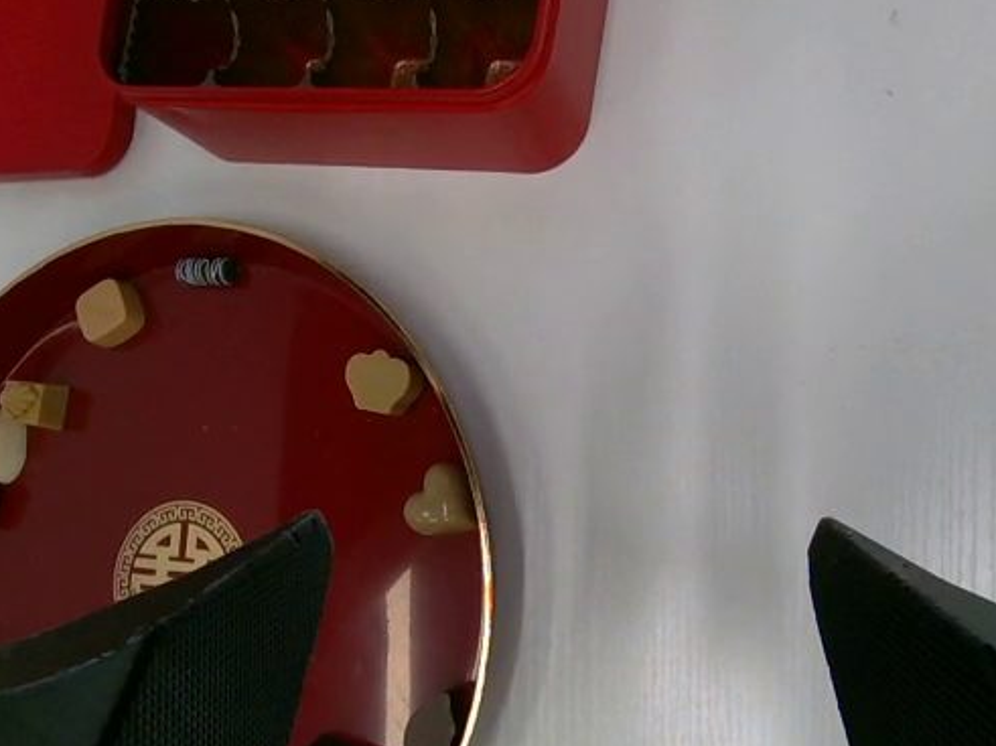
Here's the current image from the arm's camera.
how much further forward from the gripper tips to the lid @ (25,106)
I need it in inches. 11.5 in.
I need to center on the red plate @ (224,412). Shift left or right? Left.
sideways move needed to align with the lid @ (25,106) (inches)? Left: 10.7 in.
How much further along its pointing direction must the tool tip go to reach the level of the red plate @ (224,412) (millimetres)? 144 mm.
